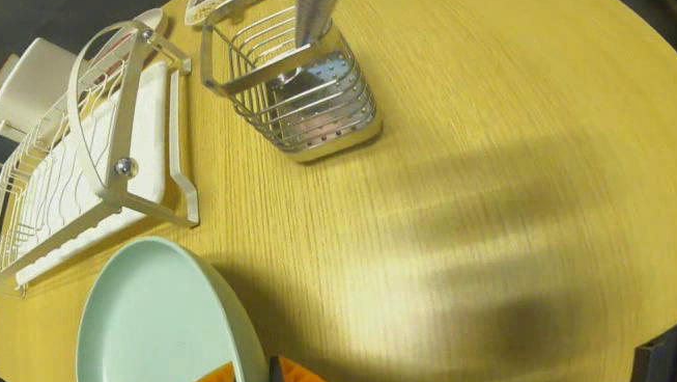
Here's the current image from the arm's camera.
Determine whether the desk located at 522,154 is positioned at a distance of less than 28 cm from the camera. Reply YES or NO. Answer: YES
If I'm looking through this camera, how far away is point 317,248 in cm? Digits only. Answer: 20.0
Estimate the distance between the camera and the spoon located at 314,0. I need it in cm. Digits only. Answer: 9.3
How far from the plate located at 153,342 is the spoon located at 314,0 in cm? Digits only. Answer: 23.0
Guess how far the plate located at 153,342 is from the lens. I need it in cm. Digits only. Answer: 17.6
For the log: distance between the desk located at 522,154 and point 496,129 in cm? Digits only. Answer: 2.4
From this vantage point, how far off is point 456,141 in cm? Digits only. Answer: 19.8
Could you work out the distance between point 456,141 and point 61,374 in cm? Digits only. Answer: 45.6
